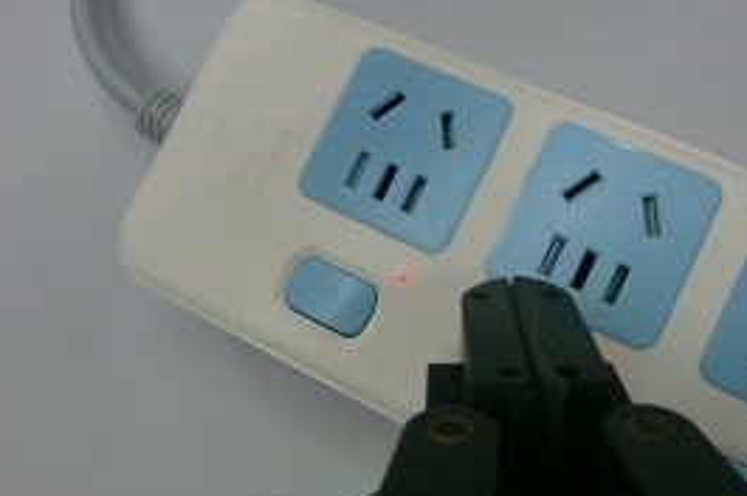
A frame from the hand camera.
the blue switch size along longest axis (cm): 1.8
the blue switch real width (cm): 1.1
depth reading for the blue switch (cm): 11.8
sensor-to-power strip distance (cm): 12.4
